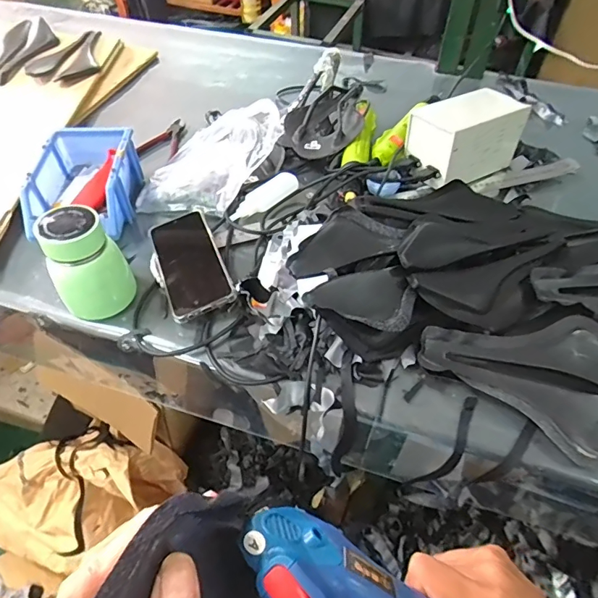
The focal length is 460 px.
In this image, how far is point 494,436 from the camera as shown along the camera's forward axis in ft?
1.53

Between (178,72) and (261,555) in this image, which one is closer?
(261,555)

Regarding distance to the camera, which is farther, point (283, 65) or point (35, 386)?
point (35, 386)

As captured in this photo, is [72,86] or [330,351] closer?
[330,351]

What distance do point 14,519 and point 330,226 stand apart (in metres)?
1.03

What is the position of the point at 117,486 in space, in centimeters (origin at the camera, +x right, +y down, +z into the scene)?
(-35.2, 36.4, 88.5)

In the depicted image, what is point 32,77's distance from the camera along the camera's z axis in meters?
0.83

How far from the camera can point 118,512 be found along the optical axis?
1039 millimetres

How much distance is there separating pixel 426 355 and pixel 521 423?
0.12 metres

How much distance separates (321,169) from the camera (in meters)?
0.72

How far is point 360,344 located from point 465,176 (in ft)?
1.10

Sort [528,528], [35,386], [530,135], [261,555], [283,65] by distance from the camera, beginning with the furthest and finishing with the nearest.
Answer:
[35,386], [528,528], [283,65], [530,135], [261,555]

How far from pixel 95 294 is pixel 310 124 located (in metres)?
0.43

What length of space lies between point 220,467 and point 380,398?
71.6 cm

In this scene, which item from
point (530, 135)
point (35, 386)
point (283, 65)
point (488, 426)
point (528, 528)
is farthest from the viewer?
point (35, 386)

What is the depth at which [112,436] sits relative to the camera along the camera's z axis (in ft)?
3.12

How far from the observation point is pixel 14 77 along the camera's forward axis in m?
0.86

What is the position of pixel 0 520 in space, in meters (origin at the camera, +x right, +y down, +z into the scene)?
(-0.700, 0.518, 1.068)

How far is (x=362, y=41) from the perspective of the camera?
8.350ft

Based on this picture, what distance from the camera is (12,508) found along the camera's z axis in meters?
1.03

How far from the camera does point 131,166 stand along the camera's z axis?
665 millimetres

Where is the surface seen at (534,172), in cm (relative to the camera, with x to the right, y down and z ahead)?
(37.8, -20.2, 73.0)

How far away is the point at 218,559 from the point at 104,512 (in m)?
0.98
